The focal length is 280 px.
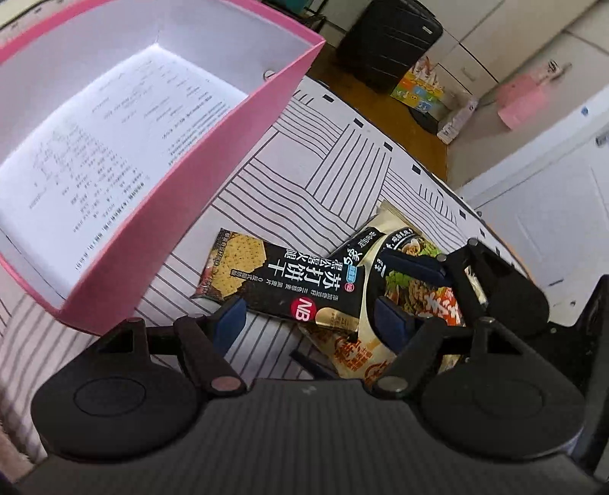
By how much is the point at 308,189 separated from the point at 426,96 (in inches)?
59.77

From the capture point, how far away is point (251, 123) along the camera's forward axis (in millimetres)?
188

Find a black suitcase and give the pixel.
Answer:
(388, 42)

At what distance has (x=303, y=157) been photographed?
29.4 cm

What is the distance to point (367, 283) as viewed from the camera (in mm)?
220

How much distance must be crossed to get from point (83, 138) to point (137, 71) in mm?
111

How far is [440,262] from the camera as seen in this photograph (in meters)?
0.19

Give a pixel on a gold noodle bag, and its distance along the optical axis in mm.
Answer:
[415, 293], 223 mm

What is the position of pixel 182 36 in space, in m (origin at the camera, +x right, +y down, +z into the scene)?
(-0.147, -0.232, 0.249)

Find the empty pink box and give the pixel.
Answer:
(160, 160)

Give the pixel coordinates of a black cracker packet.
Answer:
[282, 278]

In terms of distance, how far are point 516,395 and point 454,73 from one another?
1.78 meters

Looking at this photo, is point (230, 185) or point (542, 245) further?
point (542, 245)

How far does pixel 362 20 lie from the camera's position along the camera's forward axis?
1050 mm

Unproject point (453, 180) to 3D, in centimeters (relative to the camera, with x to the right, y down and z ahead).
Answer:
(74.9, -27.5, 129.8)

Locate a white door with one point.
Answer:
[552,190]

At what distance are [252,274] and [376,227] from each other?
133 mm

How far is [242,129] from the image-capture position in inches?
6.86

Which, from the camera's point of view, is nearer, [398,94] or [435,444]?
[435,444]

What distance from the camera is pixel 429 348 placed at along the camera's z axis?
7.2 cm

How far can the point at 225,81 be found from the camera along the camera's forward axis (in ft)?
0.95
